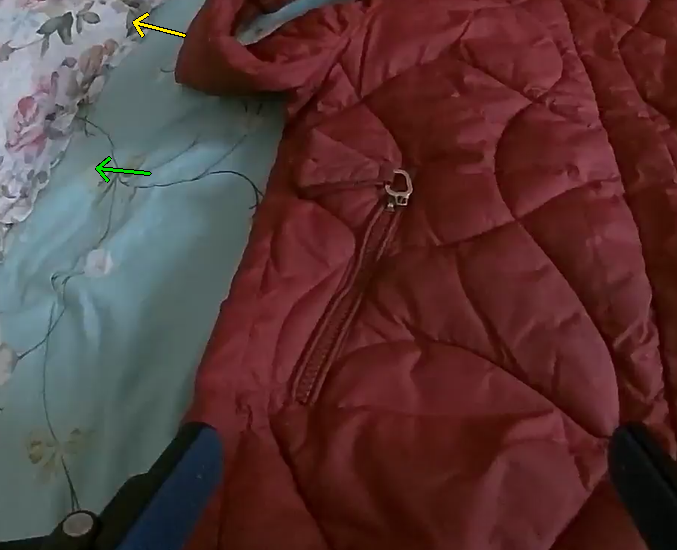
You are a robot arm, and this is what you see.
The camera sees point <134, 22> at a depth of 496mm.
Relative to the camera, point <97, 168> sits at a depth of 437mm.
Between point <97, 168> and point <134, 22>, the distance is 223mm.
